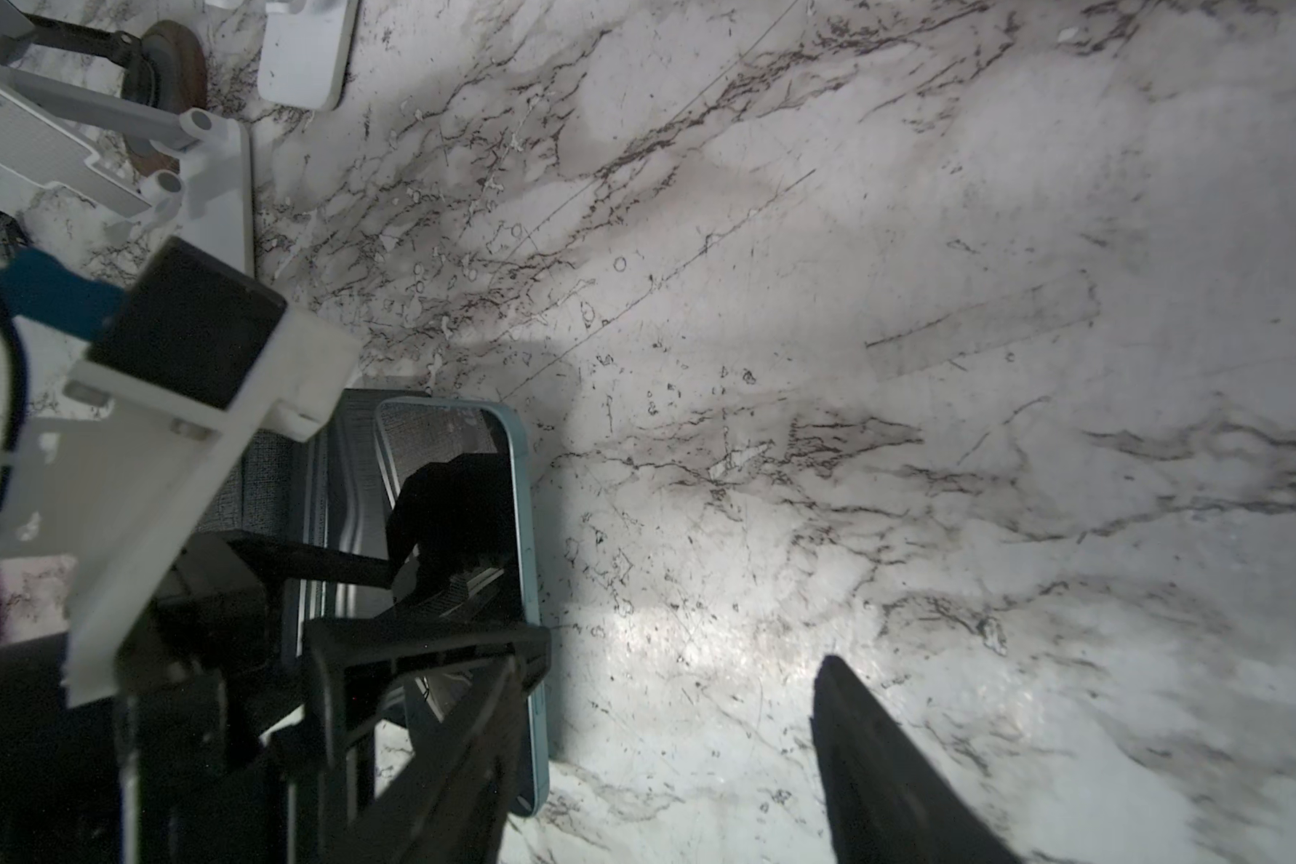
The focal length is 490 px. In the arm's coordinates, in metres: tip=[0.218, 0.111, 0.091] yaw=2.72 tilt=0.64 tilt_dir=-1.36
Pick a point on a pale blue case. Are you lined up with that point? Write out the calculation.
Pale blue case: at (468, 474)
Going straight down, the gripper lands at: (753, 575)
Gap right in the image ~ -0.090 m
Gap up in the image ~ 0.033 m
Image right, in the arm's axes = (cos(yaw), sin(yaw)) = (cos(2.72), sin(2.72)) = (-0.912, 0.409)
Image up, in the arm's axes = (-sin(yaw), cos(yaw)) = (-0.409, -0.912)
Move = gap right * image right + gap up * image up = -0.090 * (-0.912, 0.409) + 0.033 * (-0.409, -0.912) = (0.069, -0.067) m
Goal = tip + move = (0.218, 0.111) + (0.069, -0.067) = (0.287, 0.044) m
Length of the move = sqrt(0.069**2 + (-0.067)**2) = 0.096 m
Lined up (within 0.02 m)? 0.096 >= 0.02, so no
